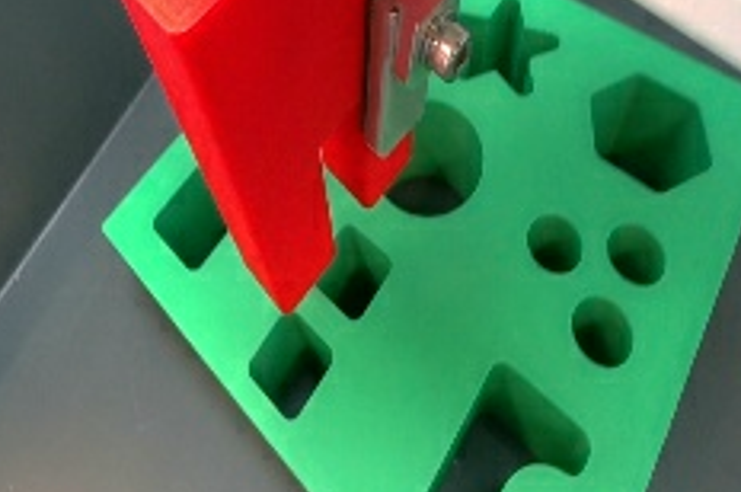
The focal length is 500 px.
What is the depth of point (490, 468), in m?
0.217
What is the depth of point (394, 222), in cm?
22.2
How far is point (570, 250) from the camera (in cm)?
21.7
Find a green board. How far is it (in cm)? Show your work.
Location: (582, 247)
Edges: (278, 454), (737, 86)
Span in pixels = √((737 − 278)² + (454 − 86)²) = 588 px
Actual span ≈ 24.1 cm
Distance from the camera = focal length × actual span / span in pixels = 500 × 24.1 / 588 = 20.5 cm
